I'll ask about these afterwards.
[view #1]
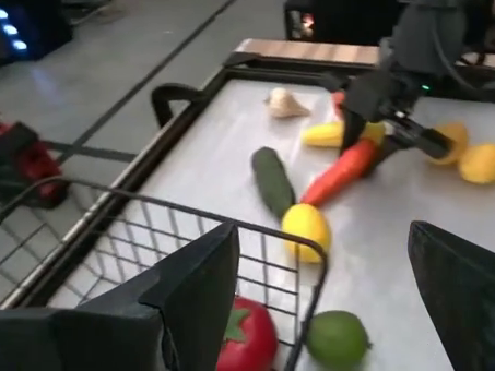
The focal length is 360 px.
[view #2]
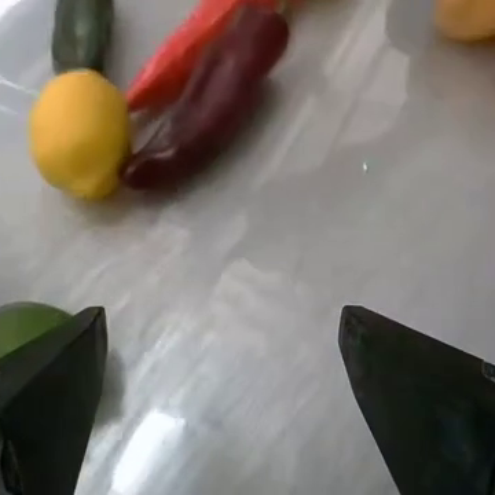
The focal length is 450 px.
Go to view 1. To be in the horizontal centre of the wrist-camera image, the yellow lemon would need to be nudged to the left.
